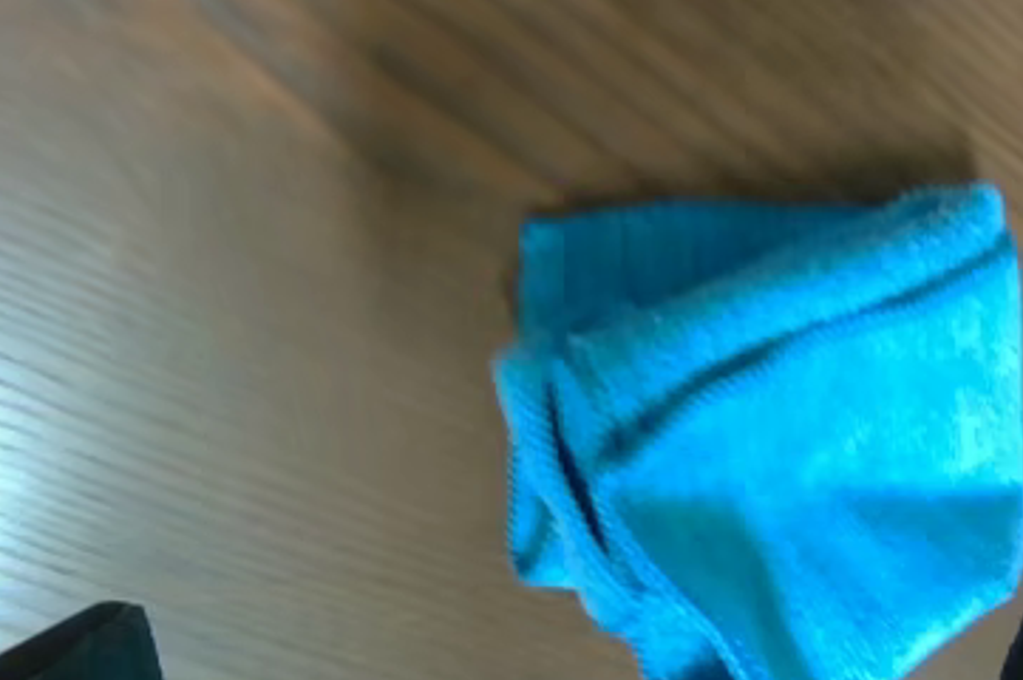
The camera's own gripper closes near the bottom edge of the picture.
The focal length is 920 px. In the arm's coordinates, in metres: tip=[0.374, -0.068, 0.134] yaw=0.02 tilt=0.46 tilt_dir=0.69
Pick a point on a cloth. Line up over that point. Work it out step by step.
Cloth: at (763, 364)
Going straight down, the gripper lands at: (356, 370)
Error right in the picture: about 0.085 m
Error up in the picture: about 0.005 m
Picture right, in the arm's axes = (cos(yaw), sin(yaw)) = (cos(0.02), sin(0.02)) = (1.000, 0.020)
Picture up, in the arm's axes = (-sin(yaw), cos(yaw)) = (-0.020, 1.000)
Move = error right * picture right + error up * picture up = 0.085 * (1.000, 0.020) + 0.005 * (-0.020, 1.000) = (0.085, 0.007) m
Target = tip + move = (0.374, -0.068) + (0.085, 0.007) = (0.459, -0.061) m
Distance to move = sqrt(0.085^2 + 0.007^2) = 0.085 m
Lined up to begin with (within 0.02 m)? 0.085 >= 0.02, so no
